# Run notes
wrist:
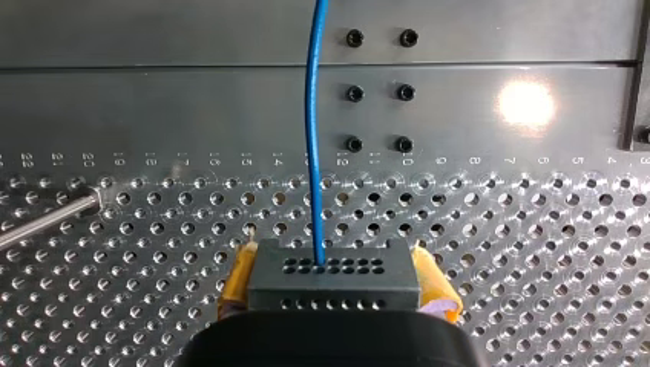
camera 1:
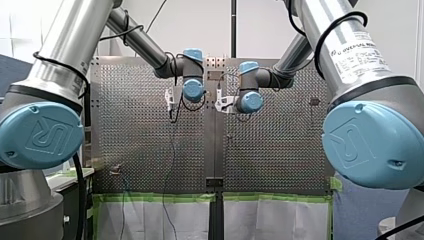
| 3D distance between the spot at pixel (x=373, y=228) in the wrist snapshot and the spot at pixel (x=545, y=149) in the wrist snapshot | 114 mm |
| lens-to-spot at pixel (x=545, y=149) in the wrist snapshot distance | 276 mm |
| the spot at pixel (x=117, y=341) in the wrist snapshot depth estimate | 323 mm |
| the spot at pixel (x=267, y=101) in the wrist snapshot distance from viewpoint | 277 mm |
